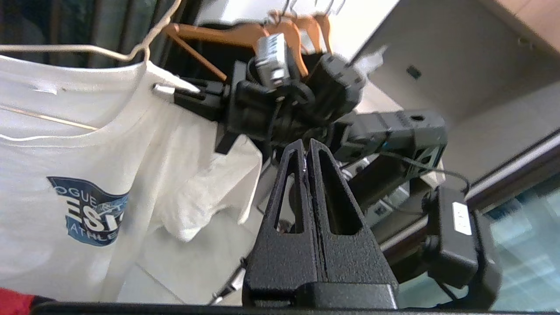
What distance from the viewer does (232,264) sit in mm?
1613
